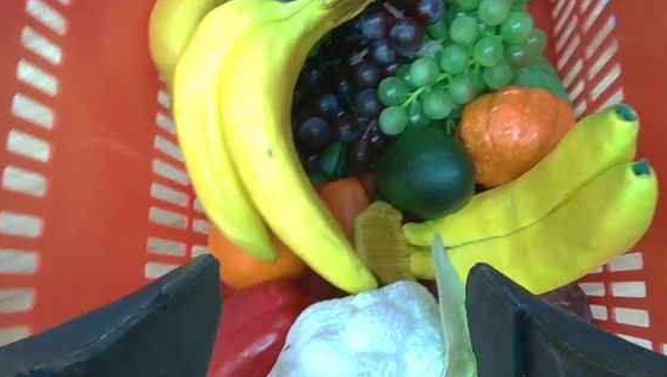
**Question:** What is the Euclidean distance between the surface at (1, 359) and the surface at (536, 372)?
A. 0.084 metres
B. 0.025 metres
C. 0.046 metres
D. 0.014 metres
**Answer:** A

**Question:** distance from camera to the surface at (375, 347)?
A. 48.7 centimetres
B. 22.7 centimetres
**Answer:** B

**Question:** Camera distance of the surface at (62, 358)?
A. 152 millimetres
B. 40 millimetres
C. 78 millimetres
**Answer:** C

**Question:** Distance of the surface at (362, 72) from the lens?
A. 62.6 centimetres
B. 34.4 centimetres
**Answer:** B

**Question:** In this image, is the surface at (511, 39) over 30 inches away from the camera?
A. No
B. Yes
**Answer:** A

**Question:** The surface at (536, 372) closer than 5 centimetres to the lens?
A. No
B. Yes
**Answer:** A

